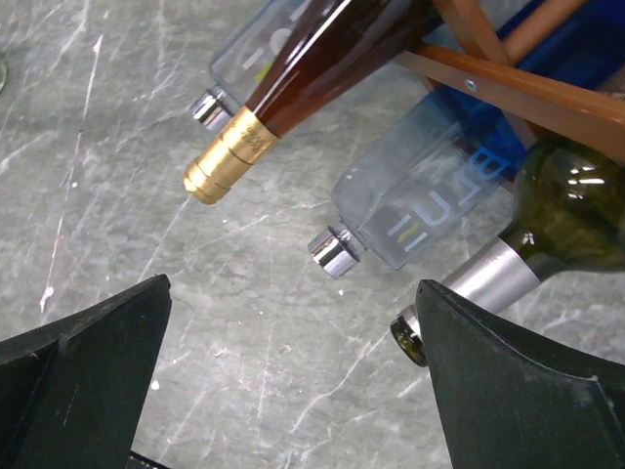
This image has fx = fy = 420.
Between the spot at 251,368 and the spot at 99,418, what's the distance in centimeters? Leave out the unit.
31.0
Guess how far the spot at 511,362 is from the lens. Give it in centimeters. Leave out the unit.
7.8
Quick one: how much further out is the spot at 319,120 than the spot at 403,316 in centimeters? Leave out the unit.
18.7
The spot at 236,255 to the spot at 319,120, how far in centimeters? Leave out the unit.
15.0
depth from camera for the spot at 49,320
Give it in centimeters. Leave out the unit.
47.9
